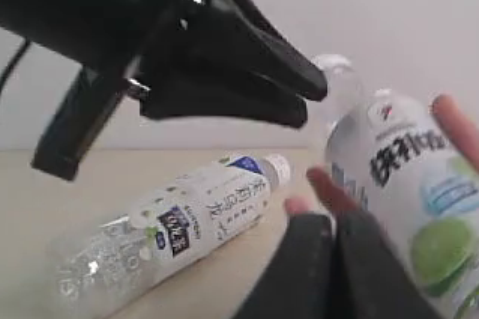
> Looking at this picture, how long is the slim white bottle seen at column 102, row 264? A rough figure will do.
around 21 cm
> Checking: how far is the slim white bottle seen at column 102, row 264 from my camera right now? A rough figure will do.
around 50 cm
> How wide is the slim white bottle seen at column 102, row 264, so I know how far to open the claw? A rough figure will do.
around 6 cm
